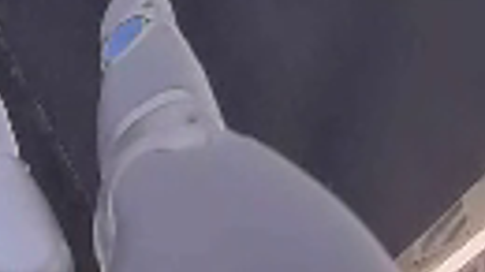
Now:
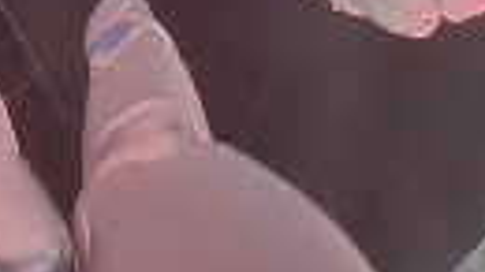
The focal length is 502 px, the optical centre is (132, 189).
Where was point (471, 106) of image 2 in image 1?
[422, 97]
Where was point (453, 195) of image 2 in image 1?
[400, 182]
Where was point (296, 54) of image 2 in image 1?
[251, 31]
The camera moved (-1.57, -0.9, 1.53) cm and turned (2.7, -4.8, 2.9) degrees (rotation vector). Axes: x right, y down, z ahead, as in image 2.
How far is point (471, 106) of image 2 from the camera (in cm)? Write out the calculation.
In image 1: (422, 97)
Lens distortion: too large to triangulate
Estimated depth: about 102.2 cm
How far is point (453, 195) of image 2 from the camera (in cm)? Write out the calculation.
In image 1: (400, 182)
Lens distortion: too large to triangulate
Estimated depth: about 109.4 cm
